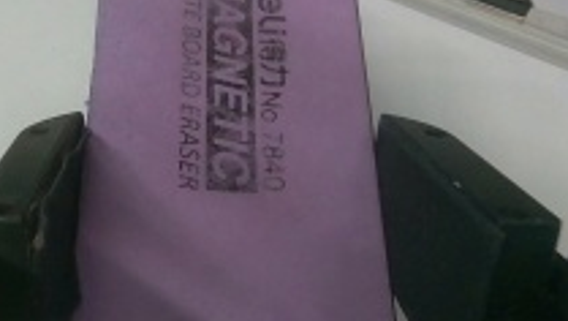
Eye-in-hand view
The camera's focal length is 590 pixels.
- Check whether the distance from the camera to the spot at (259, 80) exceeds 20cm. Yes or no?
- no
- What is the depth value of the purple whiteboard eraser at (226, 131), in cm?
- Estimated at 9.4cm.
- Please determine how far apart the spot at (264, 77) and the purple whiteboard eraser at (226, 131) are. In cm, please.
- Straight line: 1.2cm.
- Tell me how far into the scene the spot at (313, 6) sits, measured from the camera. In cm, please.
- The depth is 10.6cm.
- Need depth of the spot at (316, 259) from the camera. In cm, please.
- Close to 9.2cm.
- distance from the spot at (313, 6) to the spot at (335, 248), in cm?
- Around 4.2cm.
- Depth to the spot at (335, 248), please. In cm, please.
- Around 9.3cm.
